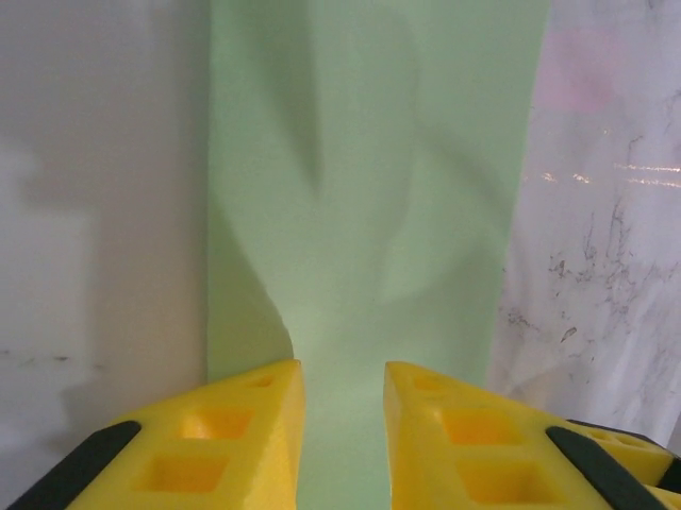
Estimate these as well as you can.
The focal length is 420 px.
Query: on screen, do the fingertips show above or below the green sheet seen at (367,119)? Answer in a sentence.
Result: The fingertips appear below the green sheet seen at (367,119) in the frame.
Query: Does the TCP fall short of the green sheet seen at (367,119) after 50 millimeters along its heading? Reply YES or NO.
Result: NO
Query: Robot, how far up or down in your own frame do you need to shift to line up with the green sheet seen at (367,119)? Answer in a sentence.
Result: In the tool frame, the green sheet seen at (367,119)'s up/down displacement from the approach line is 54 millimeters up.
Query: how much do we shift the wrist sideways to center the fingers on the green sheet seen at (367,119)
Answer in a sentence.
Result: The left/right displacement of the green sheet seen at (367,119) relative to the tool tip is 5 millimeters to the right.
